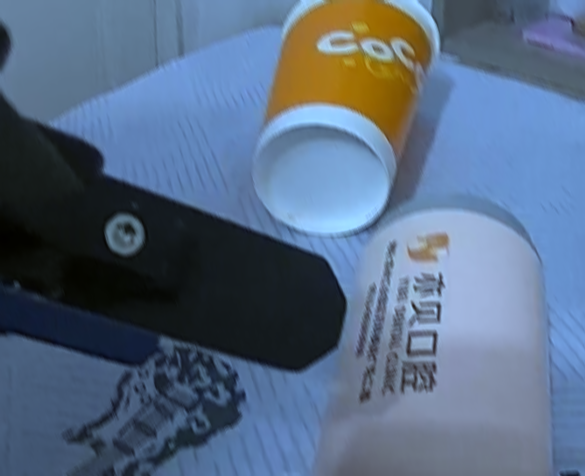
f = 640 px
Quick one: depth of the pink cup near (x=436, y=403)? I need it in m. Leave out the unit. 0.122
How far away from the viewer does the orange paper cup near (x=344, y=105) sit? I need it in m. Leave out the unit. 0.270
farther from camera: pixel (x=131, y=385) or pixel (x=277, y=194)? pixel (x=277, y=194)
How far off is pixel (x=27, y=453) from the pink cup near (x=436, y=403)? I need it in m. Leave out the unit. 0.154
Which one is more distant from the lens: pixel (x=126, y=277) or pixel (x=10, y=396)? pixel (x=10, y=396)
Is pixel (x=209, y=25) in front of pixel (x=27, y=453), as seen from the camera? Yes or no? no
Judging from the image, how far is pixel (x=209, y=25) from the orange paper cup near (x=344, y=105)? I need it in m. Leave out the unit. 1.371
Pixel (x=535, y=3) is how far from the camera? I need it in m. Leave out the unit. 0.804
